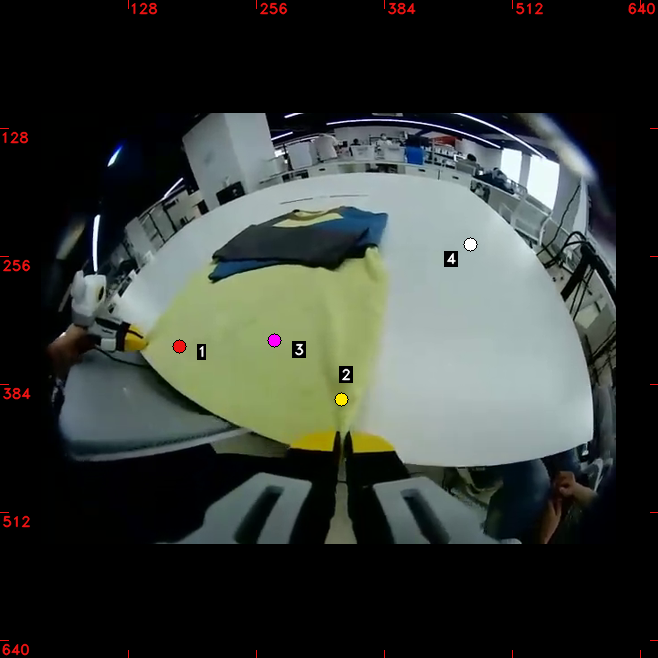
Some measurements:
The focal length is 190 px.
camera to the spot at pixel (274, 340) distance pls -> 16.3 cm
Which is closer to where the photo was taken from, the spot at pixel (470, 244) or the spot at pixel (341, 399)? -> The spot at pixel (341, 399)
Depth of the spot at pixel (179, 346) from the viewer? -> 18.1 cm
